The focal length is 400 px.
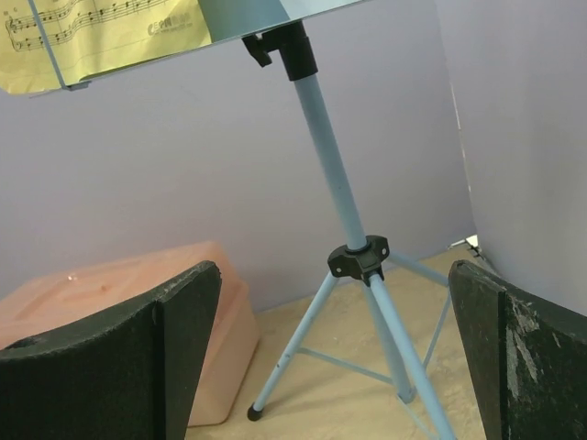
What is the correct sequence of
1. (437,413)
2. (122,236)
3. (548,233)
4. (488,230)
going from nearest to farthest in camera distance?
(437,413)
(548,233)
(488,230)
(122,236)

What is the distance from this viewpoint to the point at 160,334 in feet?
0.343

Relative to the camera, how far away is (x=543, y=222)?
47.0cm

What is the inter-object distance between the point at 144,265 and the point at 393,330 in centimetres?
44.6

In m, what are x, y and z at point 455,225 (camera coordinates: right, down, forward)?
(0.324, 0.012, 0.766)

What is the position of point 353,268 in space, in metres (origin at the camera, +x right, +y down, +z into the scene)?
(0.057, 0.045, 0.367)

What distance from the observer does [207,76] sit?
0.671 metres

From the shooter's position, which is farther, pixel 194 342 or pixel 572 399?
pixel 194 342

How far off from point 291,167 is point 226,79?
0.180 m

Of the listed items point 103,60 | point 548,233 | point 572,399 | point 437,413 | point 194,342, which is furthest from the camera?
point 548,233

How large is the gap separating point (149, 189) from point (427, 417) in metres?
0.577

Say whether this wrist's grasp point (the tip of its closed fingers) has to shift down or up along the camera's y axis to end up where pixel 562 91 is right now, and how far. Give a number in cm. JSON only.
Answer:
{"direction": "up", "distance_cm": 14.5}

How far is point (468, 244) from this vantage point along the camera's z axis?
0.756 meters

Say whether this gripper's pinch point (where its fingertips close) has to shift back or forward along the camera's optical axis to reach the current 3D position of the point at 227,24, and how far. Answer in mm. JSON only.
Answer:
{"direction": "forward", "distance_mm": 94}

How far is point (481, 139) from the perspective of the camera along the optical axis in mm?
604

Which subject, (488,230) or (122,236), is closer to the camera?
(488,230)

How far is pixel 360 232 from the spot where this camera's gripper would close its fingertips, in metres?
0.219

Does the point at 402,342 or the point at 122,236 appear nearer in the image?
the point at 402,342

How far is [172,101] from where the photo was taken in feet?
2.246

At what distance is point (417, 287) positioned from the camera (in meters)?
0.691

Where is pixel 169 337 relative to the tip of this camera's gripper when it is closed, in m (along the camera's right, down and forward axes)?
(-0.048, 0.013, -0.040)

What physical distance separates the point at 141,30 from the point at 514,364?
0.902 ft

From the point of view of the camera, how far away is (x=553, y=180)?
0.421 meters

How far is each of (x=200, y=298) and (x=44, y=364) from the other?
6.8 cm

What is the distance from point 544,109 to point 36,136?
756mm

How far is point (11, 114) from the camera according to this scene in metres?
0.693

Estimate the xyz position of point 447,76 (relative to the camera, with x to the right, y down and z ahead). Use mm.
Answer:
(267, -250, 668)
